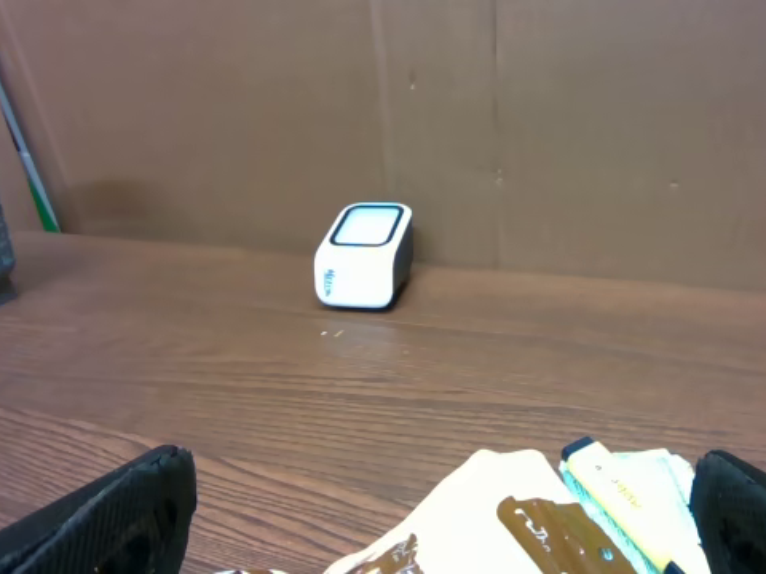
State whether the yellow highlighter appears left or right of the gripper. Answer in a sentence.
Horizontally, the yellow highlighter is offset from the gripper to the right.
What advance is still needed to bring the fingertips level with the yellow highlighter? No need to be exact. Answer in a sentence.
Measured along the approach axis, the fingertips are short of the yellow highlighter by 0.14 metres.
What is the vertical displacement of the yellow highlighter from the gripper axis in the gripper's own frame? No need to be exact. Answer in a sentence.
In the gripper frame, the vertical correction needed to align with the yellow highlighter is 0.15 metres down.
